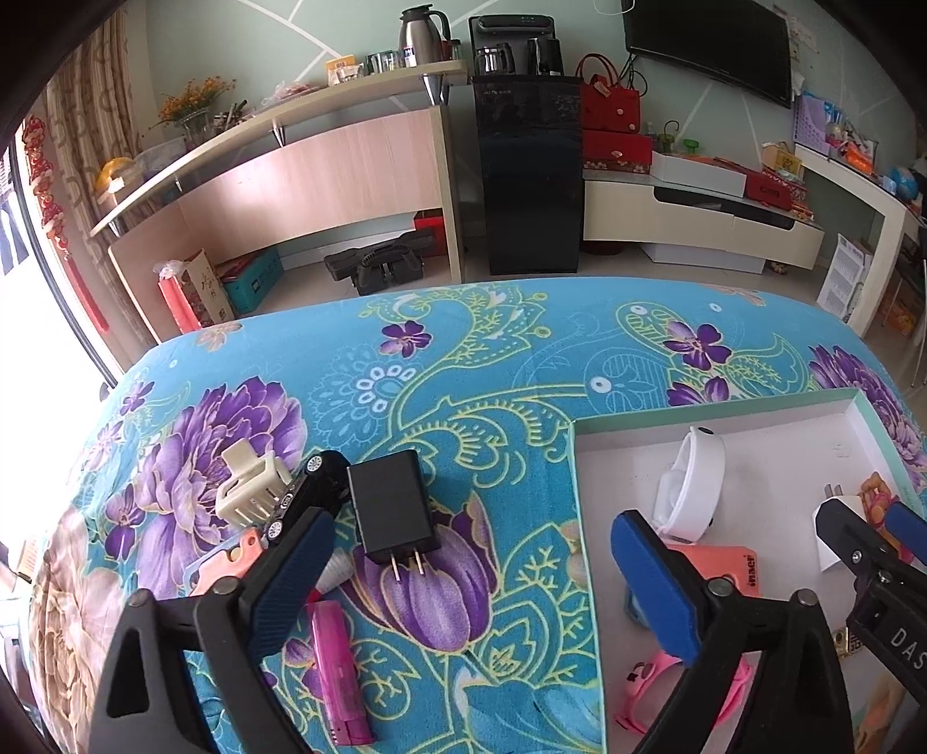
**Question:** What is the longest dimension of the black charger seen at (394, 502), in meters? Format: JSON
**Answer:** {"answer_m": 0.059}

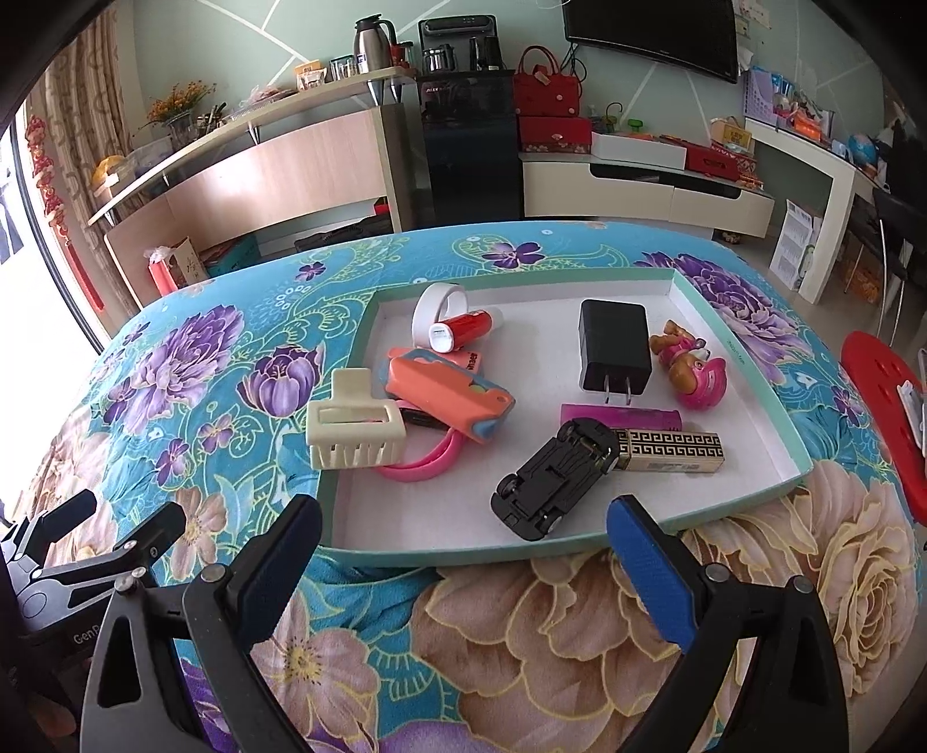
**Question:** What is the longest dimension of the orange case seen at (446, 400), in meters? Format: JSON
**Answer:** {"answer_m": 0.071}

